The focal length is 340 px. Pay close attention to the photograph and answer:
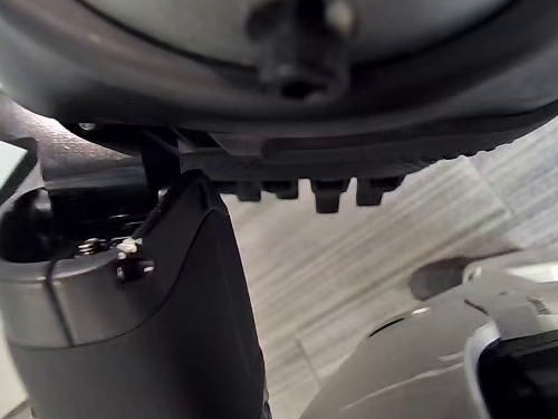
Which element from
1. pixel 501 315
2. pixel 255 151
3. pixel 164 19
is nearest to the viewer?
pixel 164 19

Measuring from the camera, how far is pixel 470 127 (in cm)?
6.7

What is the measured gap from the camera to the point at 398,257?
59.9cm

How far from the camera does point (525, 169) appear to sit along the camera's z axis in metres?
0.524

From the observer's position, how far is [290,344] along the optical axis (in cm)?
70.8

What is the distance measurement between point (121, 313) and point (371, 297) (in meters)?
0.628

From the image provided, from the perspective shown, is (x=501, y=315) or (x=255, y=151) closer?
(x=255, y=151)

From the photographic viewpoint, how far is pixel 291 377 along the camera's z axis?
71.4cm

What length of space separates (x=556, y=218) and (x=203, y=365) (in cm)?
62.6

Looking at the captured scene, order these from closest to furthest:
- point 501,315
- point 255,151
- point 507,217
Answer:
1. point 255,151
2. point 501,315
3. point 507,217

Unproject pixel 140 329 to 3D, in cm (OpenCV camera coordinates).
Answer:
(-2.1, 1.8, 4.9)

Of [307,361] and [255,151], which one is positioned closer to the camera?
[255,151]

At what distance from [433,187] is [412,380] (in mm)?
524

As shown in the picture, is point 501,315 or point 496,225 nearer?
point 501,315

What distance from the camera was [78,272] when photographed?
44mm

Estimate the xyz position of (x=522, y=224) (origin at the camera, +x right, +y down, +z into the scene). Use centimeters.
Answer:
(38.0, 2.3, 52.8)

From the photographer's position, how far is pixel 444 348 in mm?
124

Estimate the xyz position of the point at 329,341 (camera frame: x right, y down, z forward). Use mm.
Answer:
(103, 266, 667)

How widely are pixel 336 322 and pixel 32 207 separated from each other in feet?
2.155

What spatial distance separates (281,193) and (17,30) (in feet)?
0.255

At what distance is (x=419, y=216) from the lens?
0.583 m

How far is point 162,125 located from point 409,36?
4.2 cm

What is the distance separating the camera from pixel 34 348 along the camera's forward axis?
47mm
